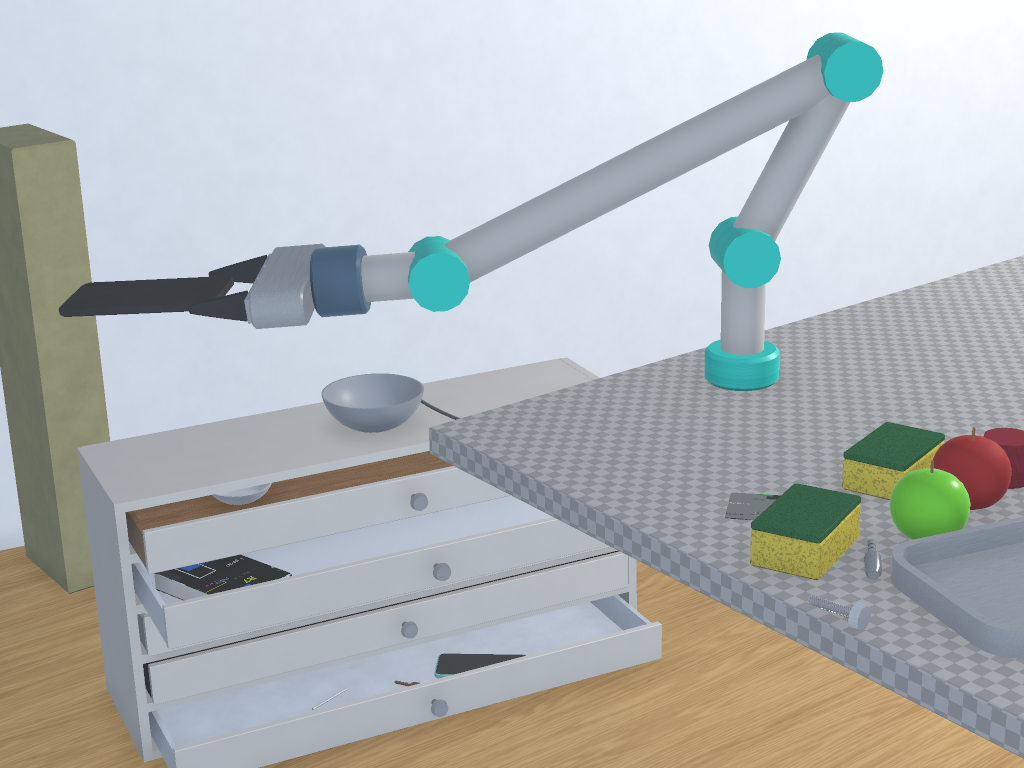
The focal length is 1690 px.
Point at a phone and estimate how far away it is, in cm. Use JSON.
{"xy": [143, 296], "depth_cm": 165.2}
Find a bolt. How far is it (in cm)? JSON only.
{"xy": [854, 613], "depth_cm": 123.9}
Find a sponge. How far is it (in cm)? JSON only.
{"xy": [888, 458], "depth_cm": 146.0}
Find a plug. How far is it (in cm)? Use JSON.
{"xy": [872, 561], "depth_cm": 132.4}
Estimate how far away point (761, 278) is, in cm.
169.2
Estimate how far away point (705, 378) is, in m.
1.755
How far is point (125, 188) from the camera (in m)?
3.220
